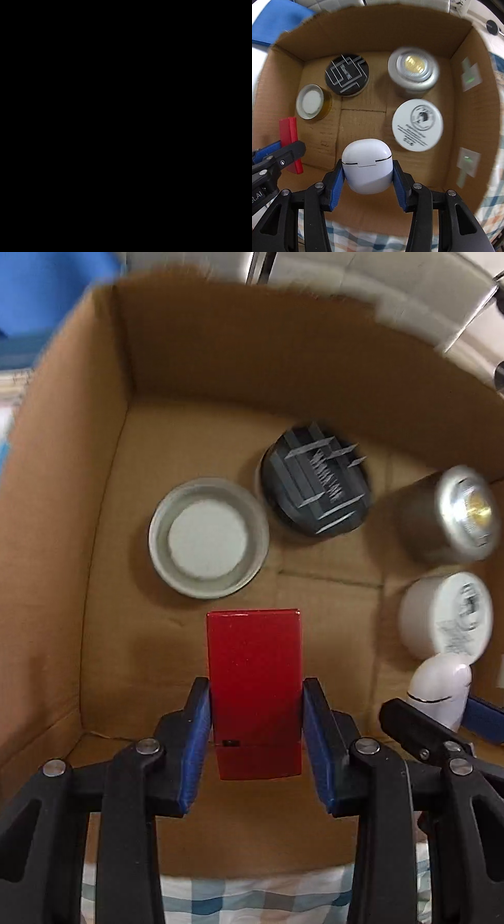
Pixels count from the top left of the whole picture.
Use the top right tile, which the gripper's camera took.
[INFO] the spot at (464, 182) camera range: 113 mm
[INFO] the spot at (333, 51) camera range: 189 mm
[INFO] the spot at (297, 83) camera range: 211 mm
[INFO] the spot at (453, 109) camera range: 173 mm
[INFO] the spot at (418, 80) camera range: 130 mm
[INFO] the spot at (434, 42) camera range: 141 mm
